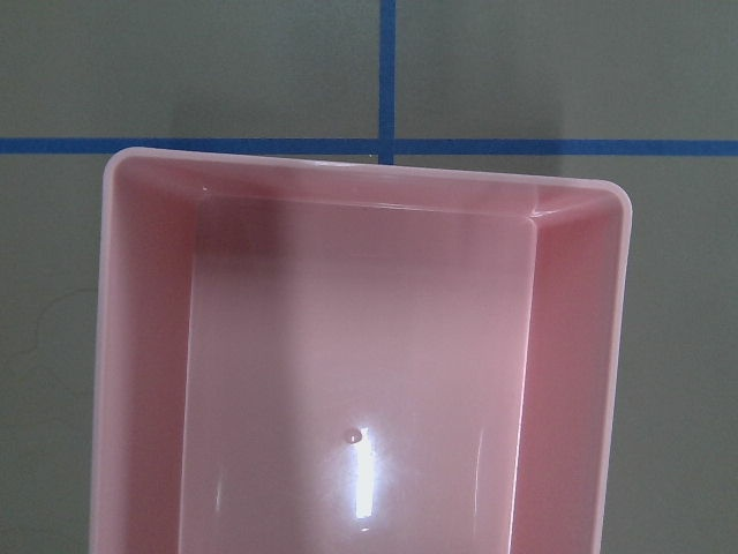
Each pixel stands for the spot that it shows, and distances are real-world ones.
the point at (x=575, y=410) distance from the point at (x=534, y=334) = 0.072 meters
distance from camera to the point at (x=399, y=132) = 0.347 meters
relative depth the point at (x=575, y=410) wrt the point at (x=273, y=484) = -0.074 meters
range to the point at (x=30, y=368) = 0.355 meters
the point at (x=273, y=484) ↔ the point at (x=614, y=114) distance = 0.332 meters
